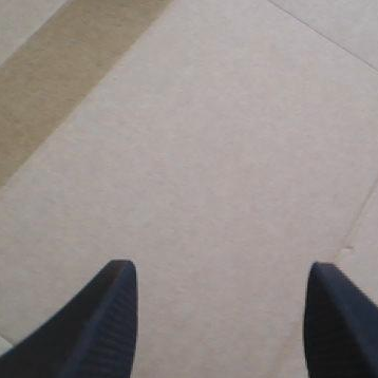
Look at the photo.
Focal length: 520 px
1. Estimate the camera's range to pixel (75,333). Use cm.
The camera is 9 cm from pixel (75,333).
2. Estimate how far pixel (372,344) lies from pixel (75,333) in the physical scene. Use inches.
That's roughly 2 in.
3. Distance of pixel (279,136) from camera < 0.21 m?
nope
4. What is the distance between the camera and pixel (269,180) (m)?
0.31 m or so.
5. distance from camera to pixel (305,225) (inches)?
It's 12 in away.
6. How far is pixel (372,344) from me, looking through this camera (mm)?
Estimated at 84 mm.
